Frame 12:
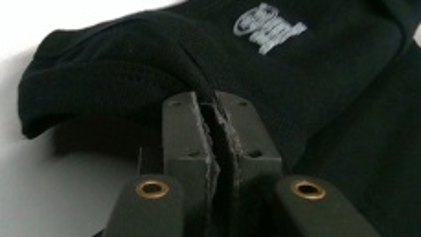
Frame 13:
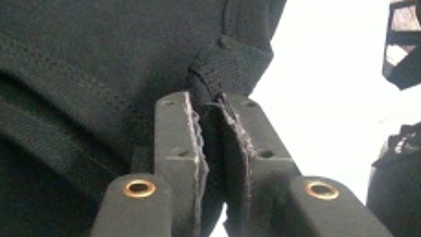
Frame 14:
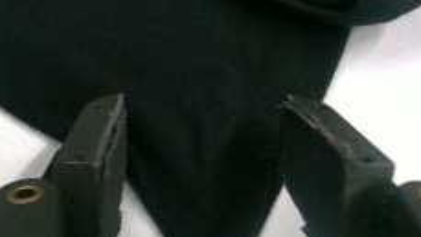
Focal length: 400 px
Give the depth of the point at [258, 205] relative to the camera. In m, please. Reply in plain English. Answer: Relative to the camera, the point at [258, 205] sits at a depth of 0.109 metres.
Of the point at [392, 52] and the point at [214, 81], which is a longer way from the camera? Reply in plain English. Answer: Looking at the point at [392, 52] and the point at [214, 81], the one further back is the point at [392, 52].
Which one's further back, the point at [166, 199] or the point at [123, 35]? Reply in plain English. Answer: Of the point at [166, 199] and the point at [123, 35], the more remote from the camera is the point at [123, 35].
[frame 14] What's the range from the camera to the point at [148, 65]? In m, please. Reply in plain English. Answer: The point at [148, 65] has a depth from the camera of 0.121 metres.
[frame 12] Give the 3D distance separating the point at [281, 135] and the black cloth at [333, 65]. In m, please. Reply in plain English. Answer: A string stretched from the point at [281, 135] to the black cloth at [333, 65] would measure 0.051 metres.
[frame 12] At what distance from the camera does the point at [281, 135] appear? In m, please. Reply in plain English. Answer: Along the camera's viewing axis, the point at [281, 135] is 0.138 metres out.
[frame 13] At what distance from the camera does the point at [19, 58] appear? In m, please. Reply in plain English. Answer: The picture puts the point at [19, 58] at a depth of 0.126 metres.
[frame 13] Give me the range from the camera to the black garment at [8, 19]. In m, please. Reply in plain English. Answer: The black garment at [8, 19] is at a depth of 0.131 metres.
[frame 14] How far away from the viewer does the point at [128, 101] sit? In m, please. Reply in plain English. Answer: The distance between the camera and the point at [128, 101] comes out to 0.114 metres.
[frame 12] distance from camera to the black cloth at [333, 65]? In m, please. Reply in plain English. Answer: The distance between the camera and the black cloth at [333, 65] comes out to 0.172 metres.
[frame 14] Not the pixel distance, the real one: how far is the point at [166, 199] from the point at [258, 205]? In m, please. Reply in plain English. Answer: The distance of the point at [166, 199] from the point at [258, 205] is about 0.025 metres.
